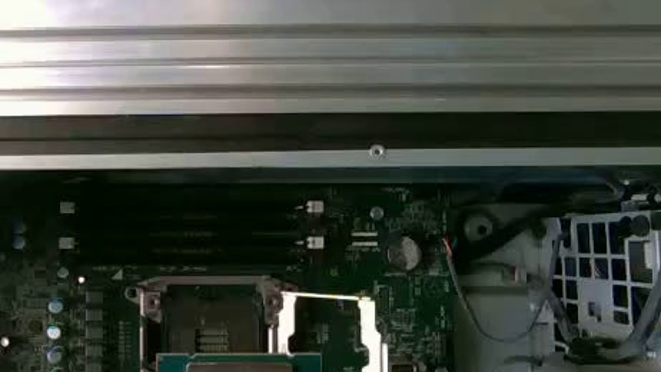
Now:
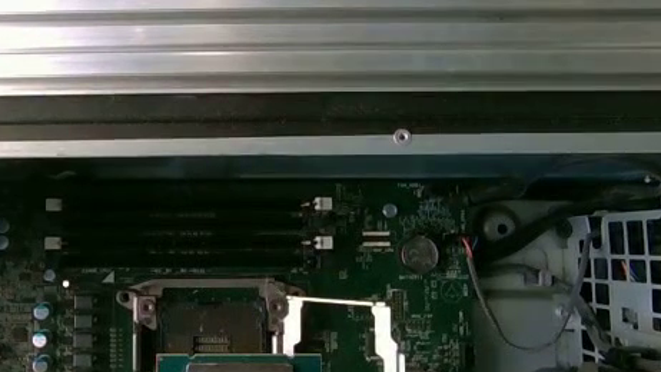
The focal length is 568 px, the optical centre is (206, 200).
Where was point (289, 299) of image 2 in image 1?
[283, 295]
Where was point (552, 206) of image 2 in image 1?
[528, 209]
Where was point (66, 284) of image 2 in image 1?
[81, 280]
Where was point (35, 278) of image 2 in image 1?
[49, 275]
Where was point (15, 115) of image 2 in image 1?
[42, 132]
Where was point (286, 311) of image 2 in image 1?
[281, 305]
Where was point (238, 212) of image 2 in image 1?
[237, 214]
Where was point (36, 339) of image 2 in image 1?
[50, 331]
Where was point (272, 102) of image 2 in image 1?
[265, 121]
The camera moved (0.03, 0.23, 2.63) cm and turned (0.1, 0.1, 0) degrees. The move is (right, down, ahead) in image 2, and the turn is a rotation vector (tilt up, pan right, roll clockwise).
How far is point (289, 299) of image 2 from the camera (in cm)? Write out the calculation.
Match in image 1: (283, 295)
Lens distortion: small
With the camera's turn undone = (283, 295) rotated by (-0.1, -0.1, 0) degrees = (282, 296)
Shift in x = 282 - 289 = -7 px, too small to triangulate
Depth by eye ≈ 30.2 cm
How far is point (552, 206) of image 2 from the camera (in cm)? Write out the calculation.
Match in image 1: (528, 209)
Lens distortion: small
With the camera's turn undone = (528, 209) rotated by (-0.1, -0.1, 0) degrees = (527, 210)
Shift in x = 527 - 552 = -25 px
Pixels from centre = 527 - 206 = 321 px
Depth = (focal length · move right - pixels from centre · move ahead) / shift = (568 · 0.03 - 321 · 2.63) / (-25) = (17.04 - 844.23) / (-25) = -827.19 / (-25) = 33.1 cm
